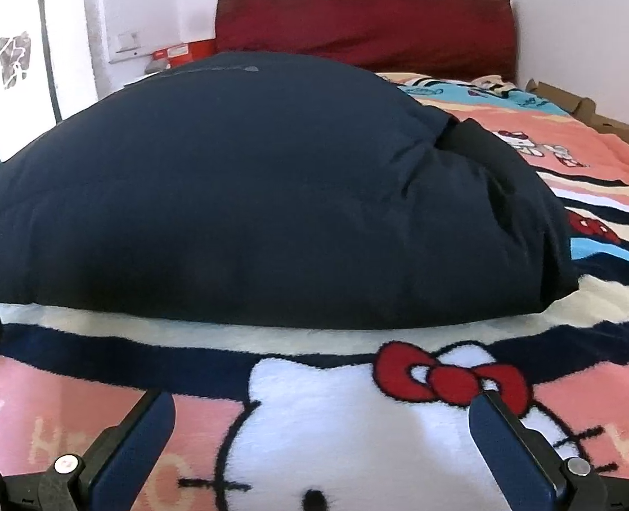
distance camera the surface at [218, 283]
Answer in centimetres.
16.6 centimetres.
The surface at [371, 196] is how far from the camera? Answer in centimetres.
15.6 centimetres.
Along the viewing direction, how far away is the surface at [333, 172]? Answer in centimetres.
15.7 centimetres.
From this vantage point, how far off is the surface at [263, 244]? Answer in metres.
0.157 metres.
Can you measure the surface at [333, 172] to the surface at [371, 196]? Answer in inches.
0.8 inches.
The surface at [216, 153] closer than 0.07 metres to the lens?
No.
